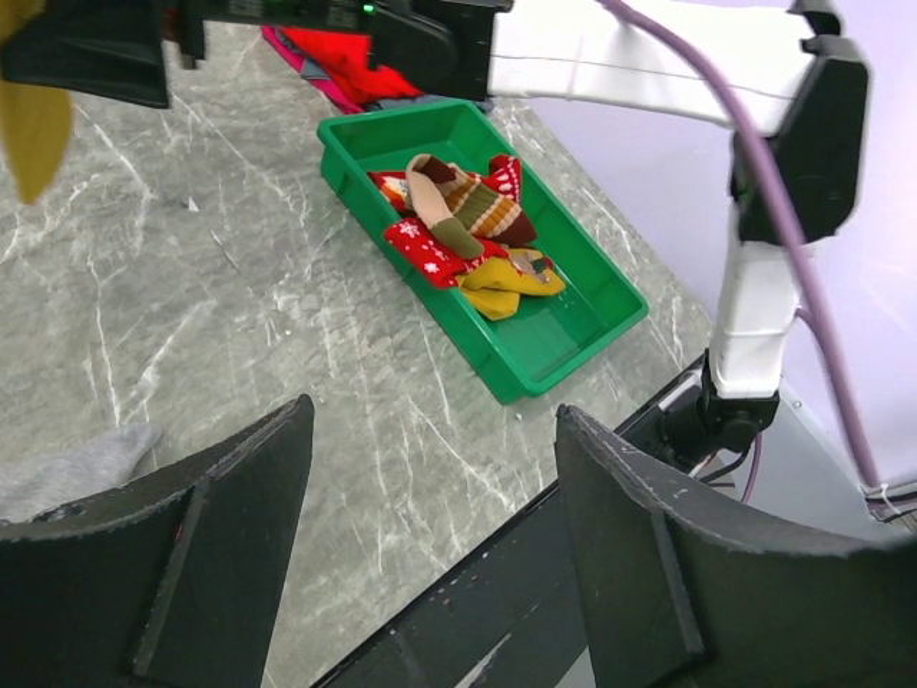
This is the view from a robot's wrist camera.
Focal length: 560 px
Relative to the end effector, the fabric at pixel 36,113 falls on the left.
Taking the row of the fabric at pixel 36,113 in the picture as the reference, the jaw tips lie below it.
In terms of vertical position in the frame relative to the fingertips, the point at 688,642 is further down.
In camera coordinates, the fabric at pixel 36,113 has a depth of 32.0 centimetres.
